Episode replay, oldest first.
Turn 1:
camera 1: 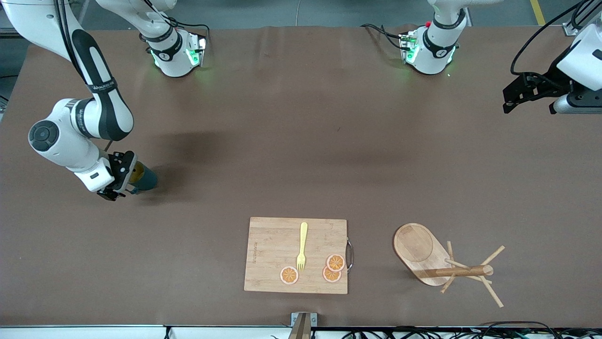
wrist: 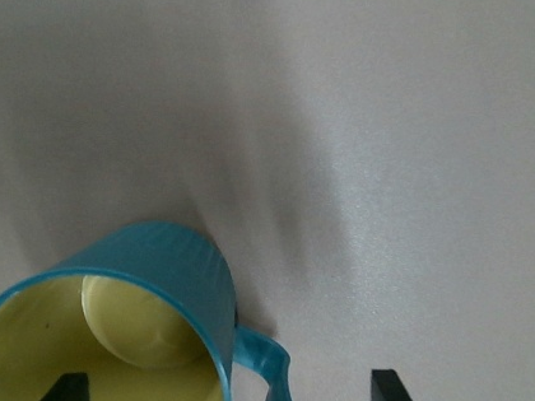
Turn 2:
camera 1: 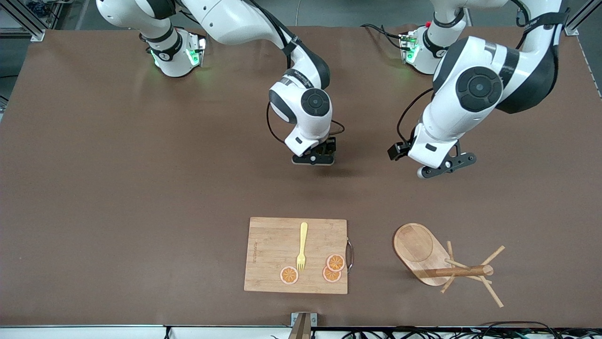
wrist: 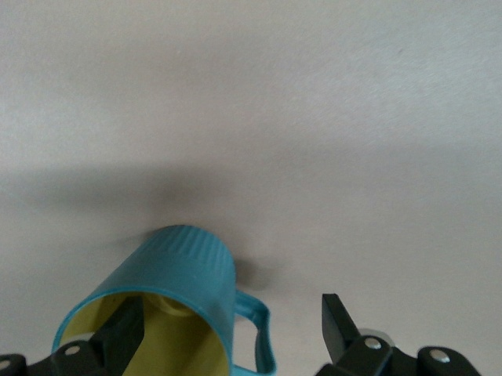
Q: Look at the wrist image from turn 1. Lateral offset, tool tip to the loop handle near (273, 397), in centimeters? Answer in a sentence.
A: Relative to the jaws, the side-to-side position of the loop handle near (273, 397) is 1.5 centimeters right.
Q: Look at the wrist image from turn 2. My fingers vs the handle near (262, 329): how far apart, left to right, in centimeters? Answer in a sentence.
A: Centering the tool tip on the handle near (262, 329) calls for a sideways translation of 1.8 centimeters right.
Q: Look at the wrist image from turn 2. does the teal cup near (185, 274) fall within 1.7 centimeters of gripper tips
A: No
